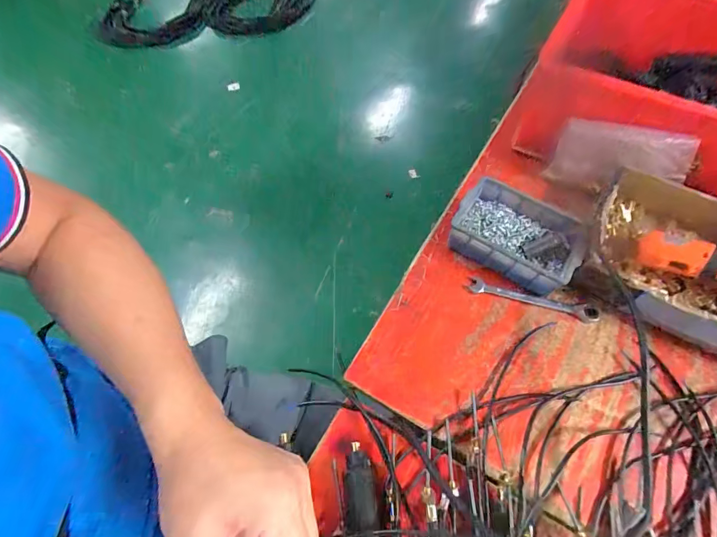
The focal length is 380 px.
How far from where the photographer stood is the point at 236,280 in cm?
135.5

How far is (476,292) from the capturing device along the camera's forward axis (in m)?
0.455

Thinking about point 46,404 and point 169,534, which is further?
point 46,404

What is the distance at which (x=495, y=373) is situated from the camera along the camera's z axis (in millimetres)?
409

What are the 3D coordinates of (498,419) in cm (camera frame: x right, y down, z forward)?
(14.3, 15.3, 38.6)

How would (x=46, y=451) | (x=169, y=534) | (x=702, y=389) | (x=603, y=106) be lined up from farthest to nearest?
(x=603, y=106) > (x=702, y=389) > (x=46, y=451) > (x=169, y=534)

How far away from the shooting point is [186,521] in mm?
240

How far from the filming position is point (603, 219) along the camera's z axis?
1.456 ft

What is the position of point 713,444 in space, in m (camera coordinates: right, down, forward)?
(0.352, 0.174, 0.369)

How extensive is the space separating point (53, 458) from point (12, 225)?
191mm

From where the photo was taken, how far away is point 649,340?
16.62 inches

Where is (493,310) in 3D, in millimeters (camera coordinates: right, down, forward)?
(159, 50, 445)

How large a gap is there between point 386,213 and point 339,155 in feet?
1.198

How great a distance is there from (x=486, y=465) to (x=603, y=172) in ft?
1.359

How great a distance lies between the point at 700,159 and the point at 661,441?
1.110ft

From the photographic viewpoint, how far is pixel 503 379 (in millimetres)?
405

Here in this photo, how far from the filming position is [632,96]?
424 mm

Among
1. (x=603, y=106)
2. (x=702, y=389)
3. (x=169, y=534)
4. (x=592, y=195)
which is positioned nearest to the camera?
(x=169, y=534)

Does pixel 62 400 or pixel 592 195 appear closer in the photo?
pixel 62 400

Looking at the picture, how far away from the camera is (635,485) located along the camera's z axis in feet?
1.162

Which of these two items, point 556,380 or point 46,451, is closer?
point 46,451

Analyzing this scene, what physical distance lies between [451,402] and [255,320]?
110.1cm

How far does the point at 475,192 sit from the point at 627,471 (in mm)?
333
